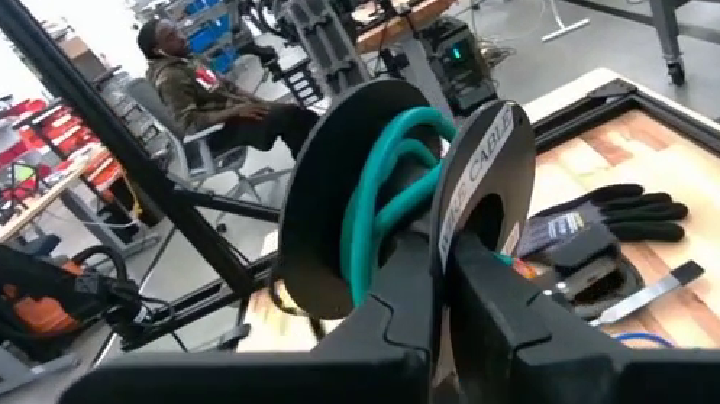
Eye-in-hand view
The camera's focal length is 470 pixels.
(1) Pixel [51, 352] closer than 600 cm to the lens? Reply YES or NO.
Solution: YES
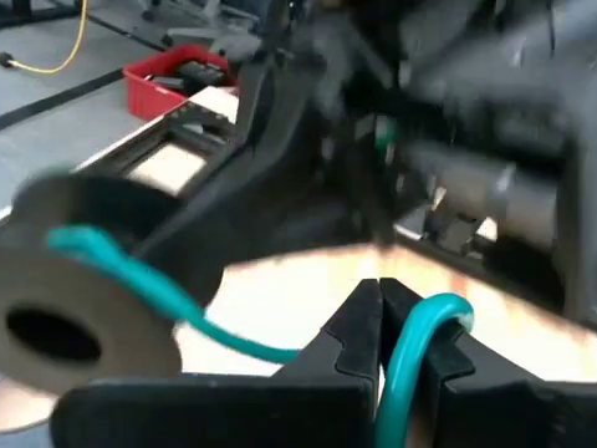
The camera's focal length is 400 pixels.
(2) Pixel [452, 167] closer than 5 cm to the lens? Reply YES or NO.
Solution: NO
